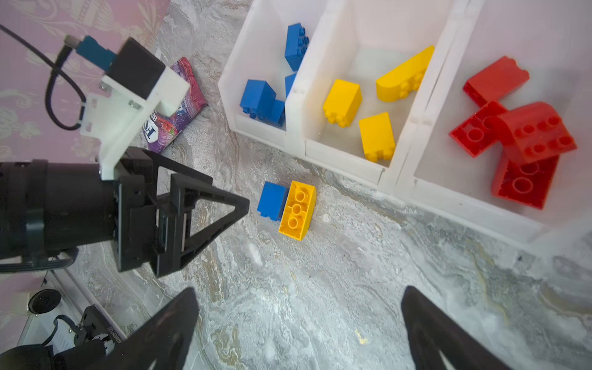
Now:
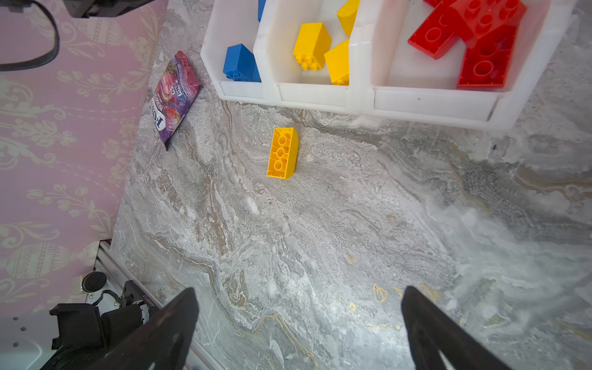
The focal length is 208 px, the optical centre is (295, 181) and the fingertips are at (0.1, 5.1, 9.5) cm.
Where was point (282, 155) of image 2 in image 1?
[298, 212]
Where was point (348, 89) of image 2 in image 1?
[386, 172]
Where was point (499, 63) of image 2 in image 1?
[536, 183]
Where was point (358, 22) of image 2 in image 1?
[413, 117]
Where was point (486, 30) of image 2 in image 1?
[536, 156]
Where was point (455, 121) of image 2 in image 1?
[493, 233]
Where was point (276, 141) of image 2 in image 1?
[292, 195]
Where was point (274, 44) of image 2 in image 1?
[310, 100]
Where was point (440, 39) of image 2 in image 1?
[481, 141]
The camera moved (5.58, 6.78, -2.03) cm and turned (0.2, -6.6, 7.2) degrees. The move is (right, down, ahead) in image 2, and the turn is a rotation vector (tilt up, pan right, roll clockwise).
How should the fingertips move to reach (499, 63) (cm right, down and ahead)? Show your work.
Match in image 1: (536, 183)
Lens distortion: small
With the camera's turn undone = (536, 183) rotated by (-0.2, 6.6, -7.2) degrees = (599, 147)
Disparity in x = 599 - 499 = 100 px
Pixels from centre = 599 - 295 = 304 px
Depth = (focal length × move right - pixels from centre × move ahead) / disparity = (208 × 5.58 - 304 × (-2.03)) / 100 = (1160.64 - (-617.12)) / 100 = 1777.76 / 100 = 17.8 cm
Right of the camera ≈ 17.4 cm
Down from the camera ≈ -9.5 cm
From the fingertips = (right, down, depth) - fingertips = (17.4, -9.5, 17.8) - (0.1, 5.1, 9.5) = (17.3, -14.6, 8.3) cm
If I closed now, would that point be between the fingertips? no
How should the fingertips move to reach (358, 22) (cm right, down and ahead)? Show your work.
Match in image 1: (413, 117)
Lens distortion: small
With the camera's turn undone = (413, 117) rotated by (-0.2, 6.6, -7.2) degrees = (437, 96)
Disparity in x = 437 - 358 = 79 px
Pixels from centre = 437 - 295 = 142 px
Depth = (focal length × move right - pixels from centre × move ahead) / disparity = (208 × 5.58 - 142 × (-2.03)) / 79 = (1160.64 - (-288.26)) / 79 = 1448.9 / 79 = 18.3 cm
Right of the camera ≈ 5.5 cm
Down from the camera ≈ -13.1 cm
From the fingertips = (right, down, depth) - fingertips = (5.5, -13.1, 18.3) - (0.1, 5.1, 9.5) = (5.4, -18.2, 8.8) cm
If I closed now, would that point be between the fingertips? no
